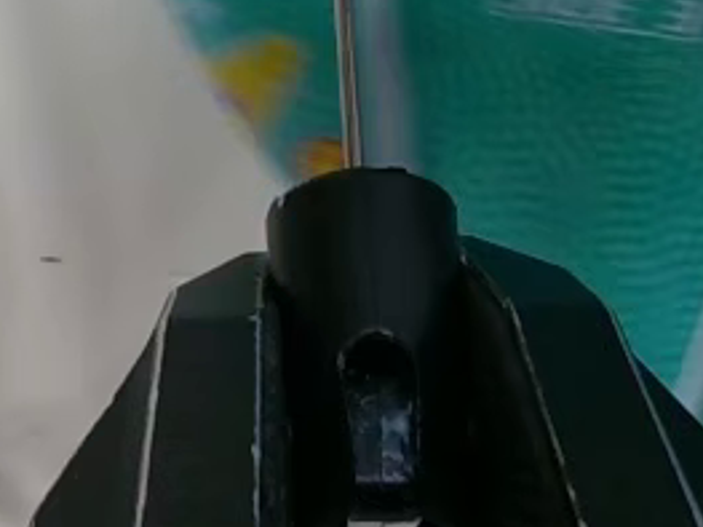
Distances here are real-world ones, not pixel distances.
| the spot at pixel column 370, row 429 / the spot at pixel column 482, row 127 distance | 7 cm |
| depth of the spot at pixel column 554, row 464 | 7 cm |
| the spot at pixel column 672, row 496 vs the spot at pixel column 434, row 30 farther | The spot at pixel column 434, row 30 |
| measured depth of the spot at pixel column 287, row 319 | 9 cm |
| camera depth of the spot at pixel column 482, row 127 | 15 cm |
